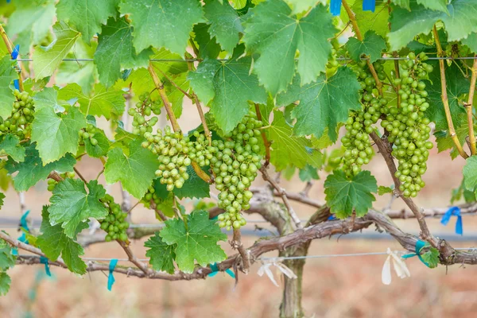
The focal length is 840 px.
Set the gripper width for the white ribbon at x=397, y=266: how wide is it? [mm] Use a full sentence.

The breadth of the white ribbon at x=397, y=266 is about 45 mm.

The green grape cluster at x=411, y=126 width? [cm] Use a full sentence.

Side to side, the width of the green grape cluster at x=411, y=126 is about 6.9 cm.

